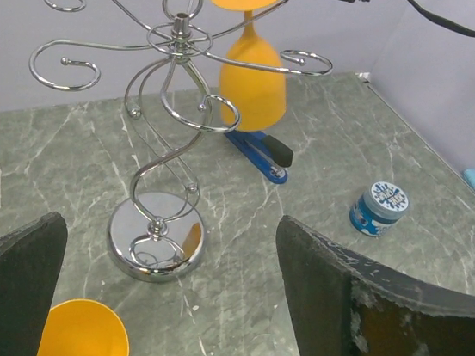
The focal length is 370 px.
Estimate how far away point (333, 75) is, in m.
0.903
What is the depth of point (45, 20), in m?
0.598
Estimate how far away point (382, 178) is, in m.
0.693
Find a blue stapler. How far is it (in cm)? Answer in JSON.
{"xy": [263, 149], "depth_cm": 64.3}
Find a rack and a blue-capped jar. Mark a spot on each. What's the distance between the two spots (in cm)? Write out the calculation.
Rack: at (157, 230), depth ~ 52.9 cm
Blue-capped jar: at (380, 206), depth ~ 55.8 cm
Difference across the image ~ 33.6 cm
Depth difference = 55.8 - 52.9 = 2.9 cm
Total distance = sqrt(difference across the image**2 + depth difference**2) = sqrt(33.6**2 + 2.9**2) = 33.7 cm
